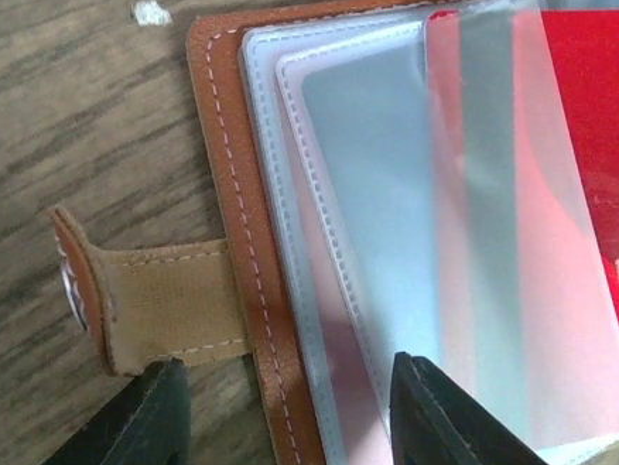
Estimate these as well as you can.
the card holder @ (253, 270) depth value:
3.9 inches
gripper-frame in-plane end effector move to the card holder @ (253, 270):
left by 0.3 inches, up by 0.7 inches
